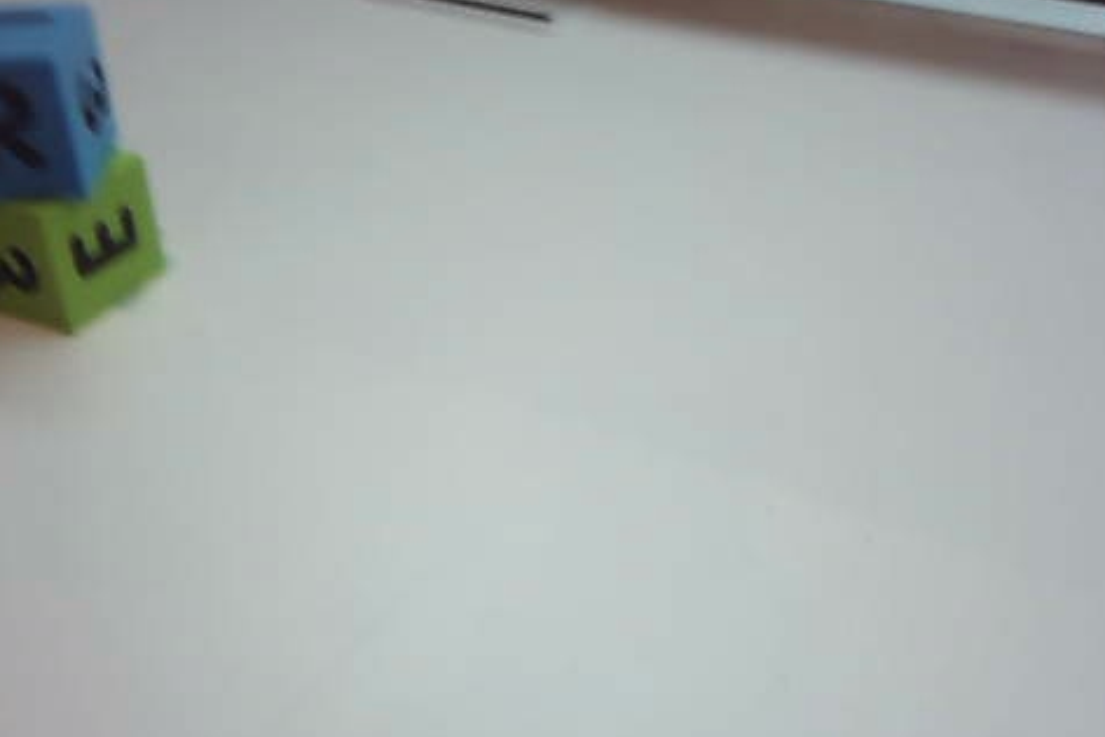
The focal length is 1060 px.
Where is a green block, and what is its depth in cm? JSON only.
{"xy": [38, 260], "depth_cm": 36.3}
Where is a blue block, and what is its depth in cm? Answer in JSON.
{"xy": [1, 85], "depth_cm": 33.0}
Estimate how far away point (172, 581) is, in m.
0.289
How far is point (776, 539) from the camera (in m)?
0.306
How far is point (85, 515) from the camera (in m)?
0.308
